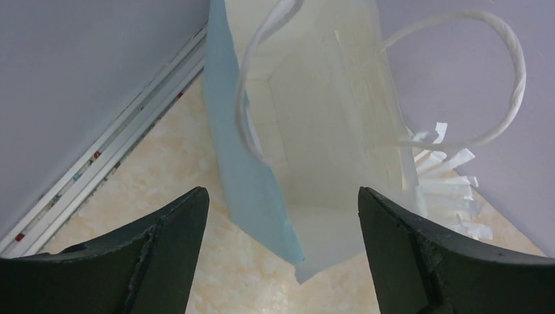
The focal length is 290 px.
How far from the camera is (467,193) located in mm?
303

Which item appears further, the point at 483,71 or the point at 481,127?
the point at 481,127

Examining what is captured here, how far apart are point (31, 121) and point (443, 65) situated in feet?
1.617

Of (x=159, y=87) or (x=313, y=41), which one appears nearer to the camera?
(x=313, y=41)

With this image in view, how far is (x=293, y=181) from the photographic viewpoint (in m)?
0.464

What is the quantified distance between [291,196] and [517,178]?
15.69 inches

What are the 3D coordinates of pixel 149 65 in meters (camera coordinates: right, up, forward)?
(-0.183, 0.131, 0.413)

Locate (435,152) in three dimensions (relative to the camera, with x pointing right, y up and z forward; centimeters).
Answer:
(17.5, 0.5, 31.5)

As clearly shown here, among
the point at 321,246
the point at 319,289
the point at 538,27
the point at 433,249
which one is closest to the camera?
the point at 433,249

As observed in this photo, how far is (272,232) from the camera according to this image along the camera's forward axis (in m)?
0.211

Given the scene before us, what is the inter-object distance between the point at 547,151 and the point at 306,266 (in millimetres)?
446

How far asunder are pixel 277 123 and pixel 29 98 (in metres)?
0.303

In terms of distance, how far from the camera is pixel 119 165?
405 millimetres

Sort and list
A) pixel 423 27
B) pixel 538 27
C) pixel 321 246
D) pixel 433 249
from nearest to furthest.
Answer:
pixel 433 249 → pixel 321 246 → pixel 538 27 → pixel 423 27

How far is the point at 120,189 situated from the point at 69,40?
8.38 inches

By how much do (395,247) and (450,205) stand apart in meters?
0.259

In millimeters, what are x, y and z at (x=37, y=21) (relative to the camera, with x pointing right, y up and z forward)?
(-168, 95, 204)

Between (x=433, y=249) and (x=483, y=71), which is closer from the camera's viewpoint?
(x=433, y=249)

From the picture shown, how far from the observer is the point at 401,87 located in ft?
1.575

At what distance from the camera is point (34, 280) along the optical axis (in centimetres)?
4.7

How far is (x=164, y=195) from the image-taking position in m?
0.411

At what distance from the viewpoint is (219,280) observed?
0.419m

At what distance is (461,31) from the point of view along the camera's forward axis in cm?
34.6
